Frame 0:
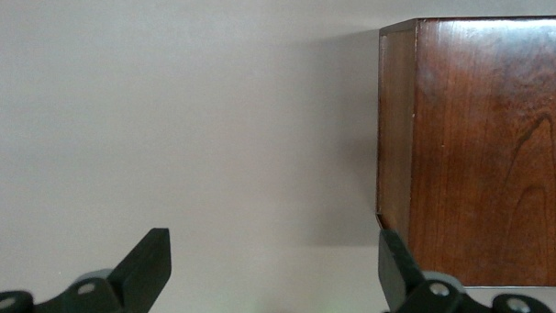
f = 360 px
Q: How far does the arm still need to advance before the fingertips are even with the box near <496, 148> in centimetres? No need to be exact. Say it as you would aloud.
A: Twenty-six centimetres
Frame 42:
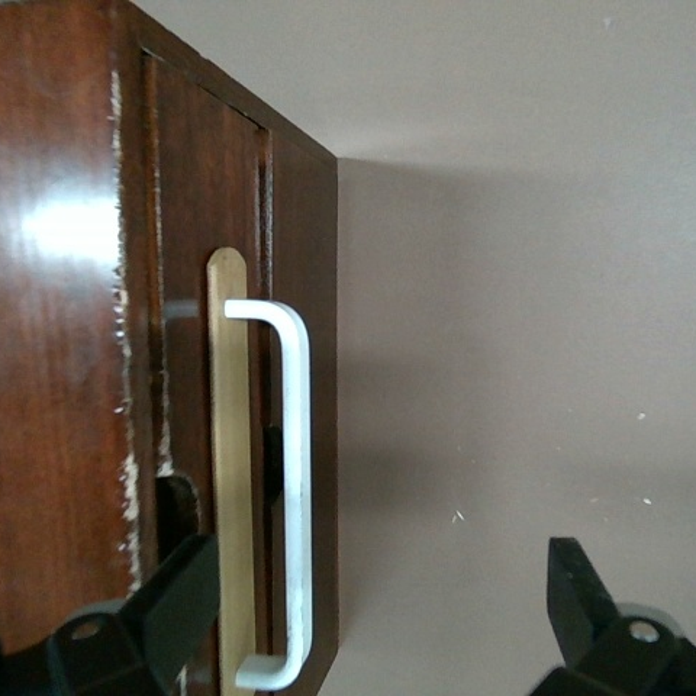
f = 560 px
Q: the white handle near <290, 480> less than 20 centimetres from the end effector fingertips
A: Yes
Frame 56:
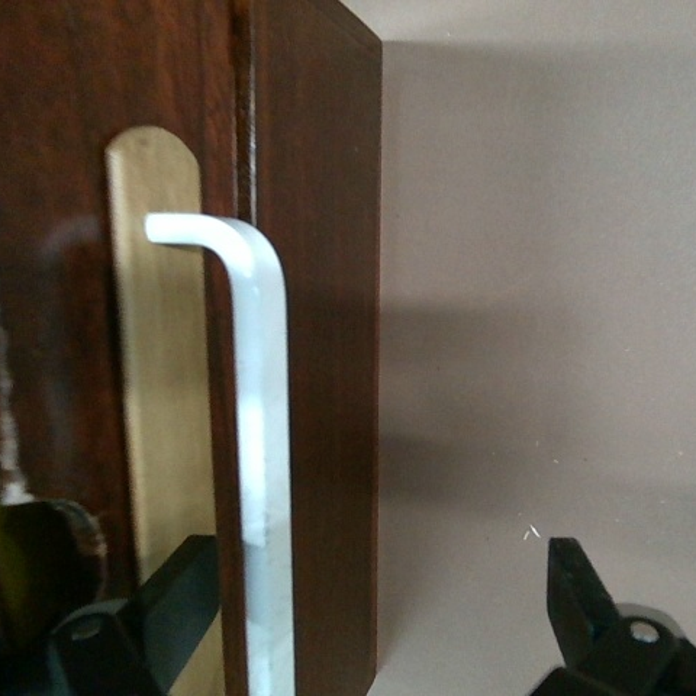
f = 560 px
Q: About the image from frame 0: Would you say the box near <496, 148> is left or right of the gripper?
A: Right
